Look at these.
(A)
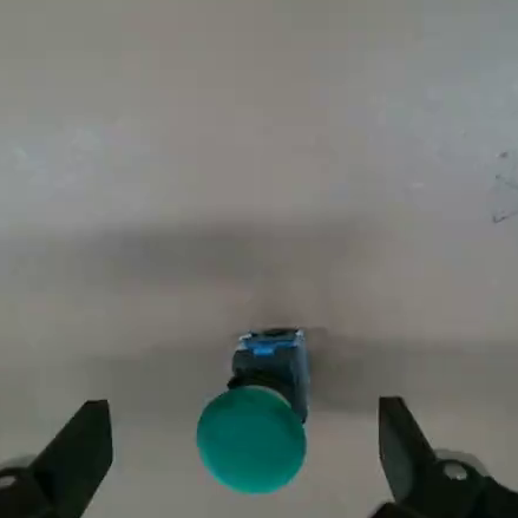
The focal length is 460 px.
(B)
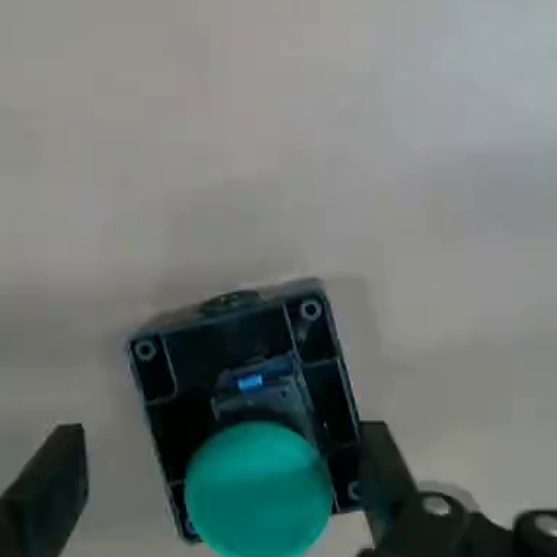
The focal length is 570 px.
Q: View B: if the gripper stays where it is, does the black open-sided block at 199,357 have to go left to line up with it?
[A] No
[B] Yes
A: A
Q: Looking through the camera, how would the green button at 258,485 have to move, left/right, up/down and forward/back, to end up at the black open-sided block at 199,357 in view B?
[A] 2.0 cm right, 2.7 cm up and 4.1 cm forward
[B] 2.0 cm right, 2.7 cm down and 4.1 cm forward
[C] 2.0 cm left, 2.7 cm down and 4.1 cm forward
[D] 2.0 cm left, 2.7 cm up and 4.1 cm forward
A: D
